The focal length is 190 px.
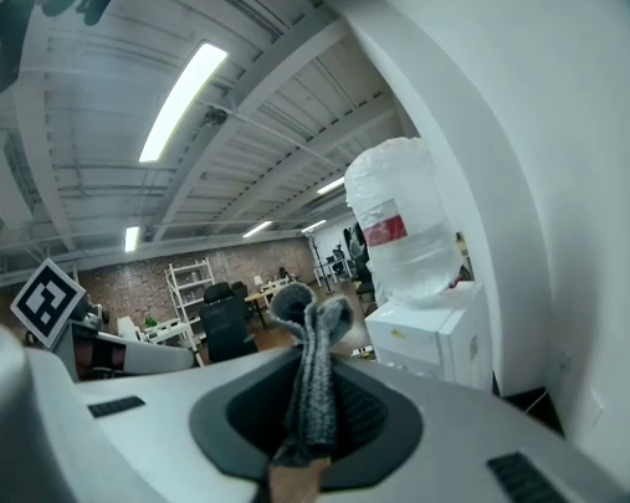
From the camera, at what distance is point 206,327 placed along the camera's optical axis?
1.65 metres

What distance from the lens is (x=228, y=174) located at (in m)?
2.95

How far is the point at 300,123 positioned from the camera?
2.40 meters

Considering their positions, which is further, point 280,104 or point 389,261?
point 280,104

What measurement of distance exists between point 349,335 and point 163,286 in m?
4.35

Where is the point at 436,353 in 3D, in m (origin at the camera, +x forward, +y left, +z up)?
(0.358, -0.280, -0.235)

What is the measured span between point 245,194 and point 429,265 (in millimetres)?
3937

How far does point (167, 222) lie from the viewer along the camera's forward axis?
293.2cm

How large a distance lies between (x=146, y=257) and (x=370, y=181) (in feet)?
16.42

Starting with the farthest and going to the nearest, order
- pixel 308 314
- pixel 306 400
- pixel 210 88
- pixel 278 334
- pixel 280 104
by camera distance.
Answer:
pixel 278 334
pixel 280 104
pixel 210 88
pixel 308 314
pixel 306 400

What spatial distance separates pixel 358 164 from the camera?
1.559ft

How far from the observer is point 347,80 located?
1814mm

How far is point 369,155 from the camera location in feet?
1.46

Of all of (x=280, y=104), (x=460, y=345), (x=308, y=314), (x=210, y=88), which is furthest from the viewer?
(x=280, y=104)

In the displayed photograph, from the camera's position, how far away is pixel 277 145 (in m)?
2.72

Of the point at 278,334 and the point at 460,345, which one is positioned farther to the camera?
the point at 278,334

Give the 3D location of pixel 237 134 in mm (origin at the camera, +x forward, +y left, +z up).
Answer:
(2163, 1023, 1549)

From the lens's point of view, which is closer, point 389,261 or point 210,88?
point 389,261

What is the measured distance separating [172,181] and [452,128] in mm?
3314

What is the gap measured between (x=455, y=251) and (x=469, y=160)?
443 mm

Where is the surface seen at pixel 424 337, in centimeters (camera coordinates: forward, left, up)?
(38.4, -25.7, -20.2)

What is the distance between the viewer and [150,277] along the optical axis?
11.719 feet

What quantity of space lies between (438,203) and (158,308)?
523.5cm
